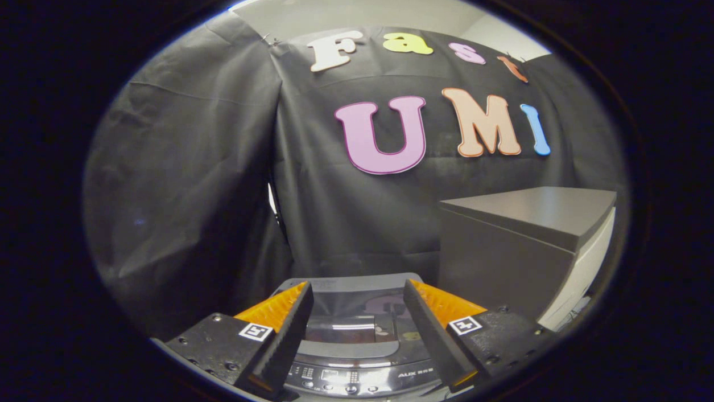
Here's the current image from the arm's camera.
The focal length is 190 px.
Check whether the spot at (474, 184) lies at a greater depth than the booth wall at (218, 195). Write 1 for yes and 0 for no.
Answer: 1
